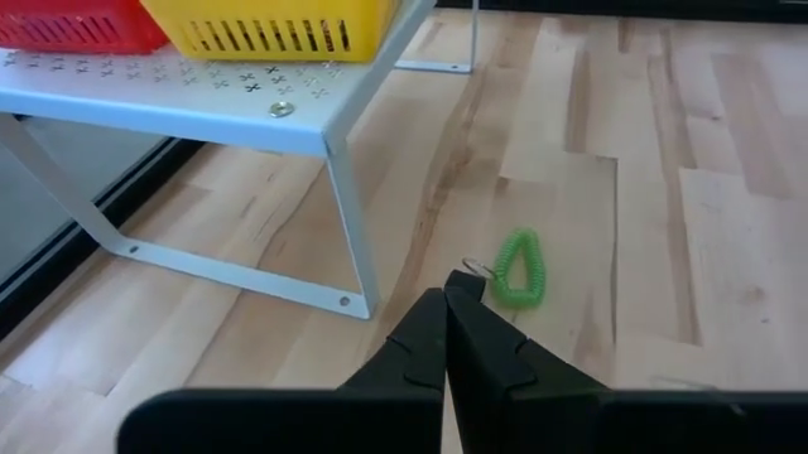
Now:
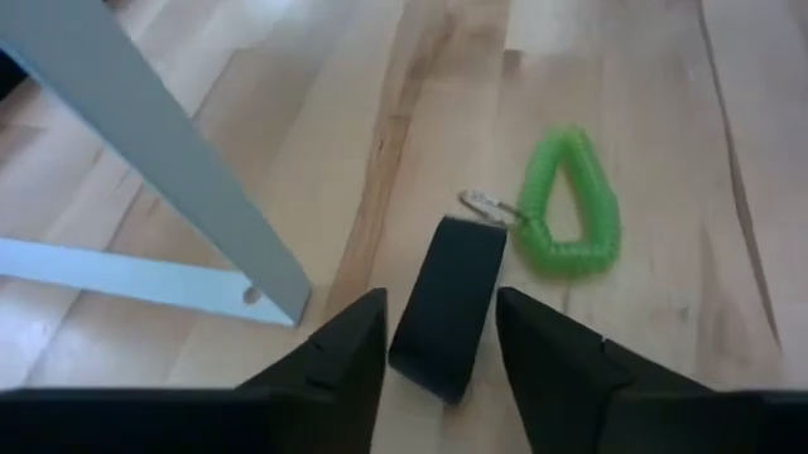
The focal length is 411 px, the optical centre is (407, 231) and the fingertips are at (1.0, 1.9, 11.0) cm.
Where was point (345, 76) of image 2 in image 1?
[401, 179]
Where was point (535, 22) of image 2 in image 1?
[520, 160]
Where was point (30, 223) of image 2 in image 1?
[207, 247]
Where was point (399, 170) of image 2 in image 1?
[430, 241]
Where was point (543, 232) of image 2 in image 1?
[504, 283]
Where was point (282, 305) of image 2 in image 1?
[362, 308]
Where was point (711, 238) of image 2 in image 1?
[593, 295]
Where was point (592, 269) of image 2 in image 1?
[528, 304]
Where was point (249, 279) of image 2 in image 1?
[343, 292]
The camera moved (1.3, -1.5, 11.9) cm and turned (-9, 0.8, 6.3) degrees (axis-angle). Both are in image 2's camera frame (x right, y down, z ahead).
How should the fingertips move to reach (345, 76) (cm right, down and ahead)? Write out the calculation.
Same point in image 1: (401, 179)
Lens distortion: small
Without the rotation = (401, 179) rotated by (9, -0.8, -6.3) degrees = (385, 113)
Disparity in x = 385 - 345 = 40 px
Pixels from centre = 385 - 407 = -22 px
Depth = (focal length · move right - pixels from centre · move ahead) / disparity = (411 · 1.3 - (-22) · 11.9) / 40 = (534.3 - (-261.8)) / 40 = 796.1 / 40 = 19.9 cm
Right of the camera = (x - centre x) · depth / focal length = (345 - 407) · 19.9 / 411 = -3.0 cm
Down from the camera = (y - centre y) · depth / focal length = (76 - 231) · 19.9 / 411 = -7.5 cm
Offset = (right, down, depth) - fingertips = (-3.0, -7.5, 19.9) - (1.0, 1.9, 11.0) = (-4.0, -9.4, 8.9) cm
Between the fingers? no
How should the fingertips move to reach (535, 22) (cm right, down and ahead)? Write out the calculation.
Same point in image 1: (520, 160)
Lens distortion: small
Without the rotation = (520, 160) rotated by (9, -0.8, -6.3) degrees = (506, 79)
Disparity in y = 79 - 22 = 57 px
Pixels from centre = 79 - 231 = -152 px
Depth = (focal length · move down - pixels from centre · move ahead) / disparity = (411 · (-1.5) - (-152) · 11.9) / 57 = (-616.5 - (-1808.8)) / 57 = 1192.3 / 57 = 20.9 cm
Right of the camera ≈ 6.6 cm
Down from the camera ≈ -10.8 cm
Offset = (right, down, depth) - fingertips = (6.6, -10.8, 20.9) - (1.0, 1.9, 11.0) = (5.6, -12.7, 9.9) cm
Between the fingers? no
